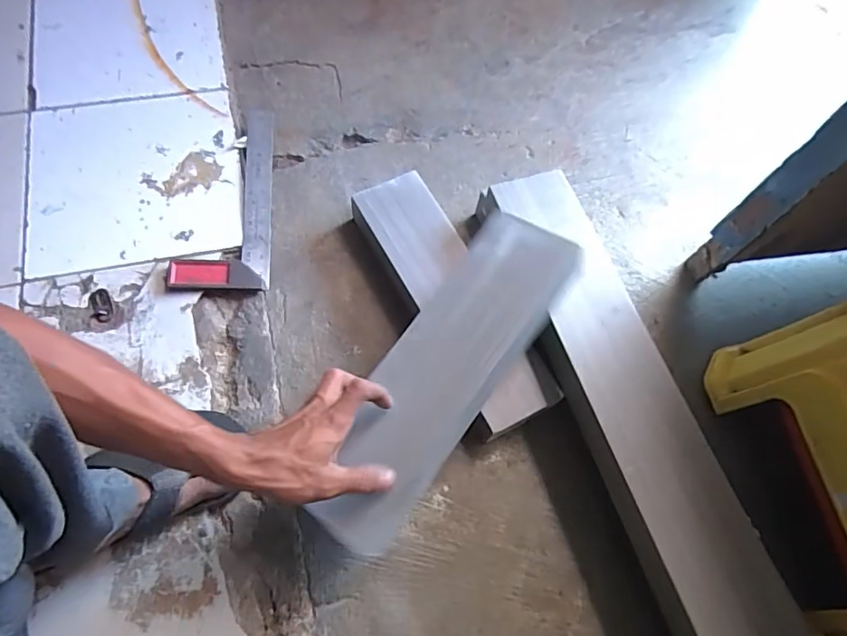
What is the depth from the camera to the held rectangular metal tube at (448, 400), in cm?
52.4
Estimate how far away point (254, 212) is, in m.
0.726
